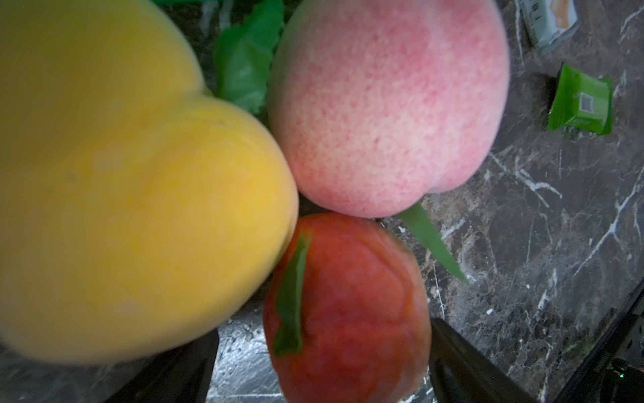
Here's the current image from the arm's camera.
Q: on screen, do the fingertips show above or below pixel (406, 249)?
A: Below
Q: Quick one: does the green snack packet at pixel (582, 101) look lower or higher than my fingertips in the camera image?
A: Higher
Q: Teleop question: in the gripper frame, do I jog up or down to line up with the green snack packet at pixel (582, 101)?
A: up
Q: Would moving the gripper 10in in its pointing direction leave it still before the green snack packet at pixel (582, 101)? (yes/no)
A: No
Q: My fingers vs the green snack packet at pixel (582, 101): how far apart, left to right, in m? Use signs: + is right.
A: 0.233
